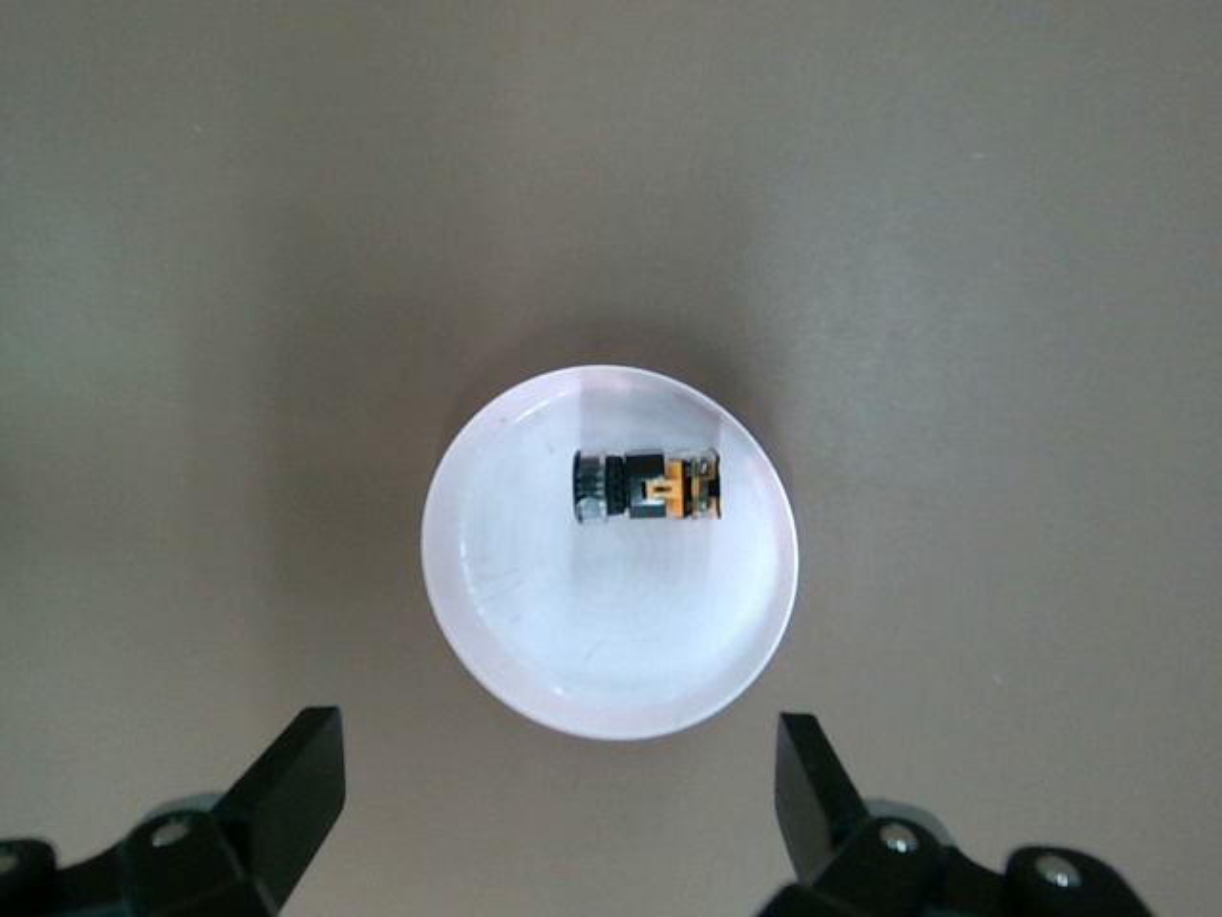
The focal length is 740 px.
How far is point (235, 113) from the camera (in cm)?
38.2
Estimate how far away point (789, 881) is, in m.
0.383
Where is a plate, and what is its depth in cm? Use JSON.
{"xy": [617, 629], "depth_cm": 37.8}
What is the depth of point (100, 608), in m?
0.437
